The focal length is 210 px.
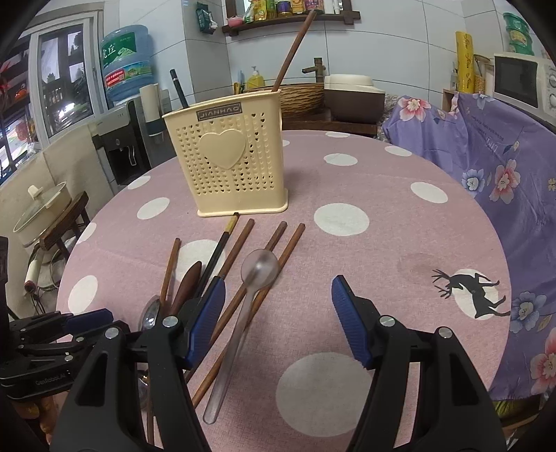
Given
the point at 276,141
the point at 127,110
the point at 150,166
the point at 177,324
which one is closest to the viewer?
the point at 177,324

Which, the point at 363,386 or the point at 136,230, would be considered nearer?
the point at 363,386

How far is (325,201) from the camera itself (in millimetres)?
300

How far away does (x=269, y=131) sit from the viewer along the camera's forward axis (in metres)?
0.220

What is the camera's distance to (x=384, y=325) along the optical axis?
0.070 m

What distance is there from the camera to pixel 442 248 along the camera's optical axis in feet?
0.660

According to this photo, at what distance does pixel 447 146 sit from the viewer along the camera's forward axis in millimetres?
573

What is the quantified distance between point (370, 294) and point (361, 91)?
2.279 feet

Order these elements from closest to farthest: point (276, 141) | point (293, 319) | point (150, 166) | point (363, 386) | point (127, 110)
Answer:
point (363, 386), point (293, 319), point (276, 141), point (127, 110), point (150, 166)

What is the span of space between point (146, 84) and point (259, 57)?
0.655m

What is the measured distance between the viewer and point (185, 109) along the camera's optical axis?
20.0 cm

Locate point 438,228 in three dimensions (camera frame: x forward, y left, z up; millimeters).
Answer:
(228, -214, -6)

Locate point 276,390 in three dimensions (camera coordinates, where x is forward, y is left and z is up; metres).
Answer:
(0.120, 0.001, -0.120)

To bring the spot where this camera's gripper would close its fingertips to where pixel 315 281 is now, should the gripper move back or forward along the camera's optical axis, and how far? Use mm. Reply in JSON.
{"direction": "forward", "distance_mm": 67}

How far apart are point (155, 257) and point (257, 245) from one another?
136 millimetres

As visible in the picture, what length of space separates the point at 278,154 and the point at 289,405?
0.811 ft

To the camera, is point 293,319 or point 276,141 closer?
point 293,319

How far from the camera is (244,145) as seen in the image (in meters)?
0.231

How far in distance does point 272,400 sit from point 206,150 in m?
0.259

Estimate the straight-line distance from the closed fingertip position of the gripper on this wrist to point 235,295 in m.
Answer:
0.079

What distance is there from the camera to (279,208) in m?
0.290

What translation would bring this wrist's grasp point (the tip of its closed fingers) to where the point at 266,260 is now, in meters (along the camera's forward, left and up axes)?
(0.067, 0.013, 0.003)

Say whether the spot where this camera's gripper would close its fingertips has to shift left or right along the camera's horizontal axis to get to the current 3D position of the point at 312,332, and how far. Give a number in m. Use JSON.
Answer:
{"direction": "right", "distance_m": 0.026}

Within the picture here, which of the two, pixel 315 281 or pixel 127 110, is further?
pixel 127 110

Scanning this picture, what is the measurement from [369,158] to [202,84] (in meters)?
0.925

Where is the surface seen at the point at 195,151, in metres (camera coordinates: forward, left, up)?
(0.236, 0.101, 0.089)

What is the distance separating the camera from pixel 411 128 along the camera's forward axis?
0.601m
